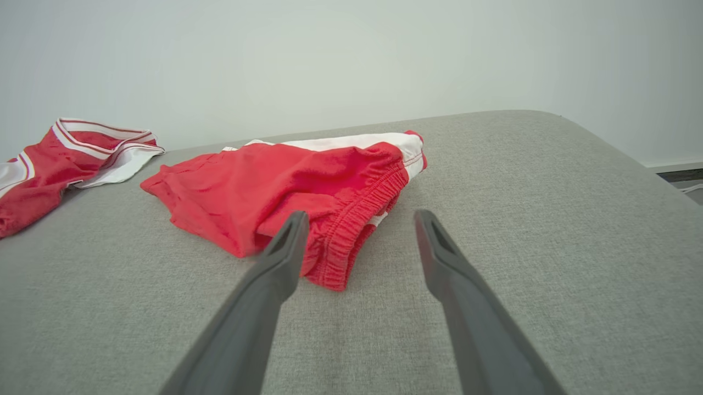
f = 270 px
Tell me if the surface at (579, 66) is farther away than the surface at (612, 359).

yep

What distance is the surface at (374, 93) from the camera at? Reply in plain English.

The camera is 56 cm from the surface at (374, 93).

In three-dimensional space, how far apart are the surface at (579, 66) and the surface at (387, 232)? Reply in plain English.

Around 59 cm.

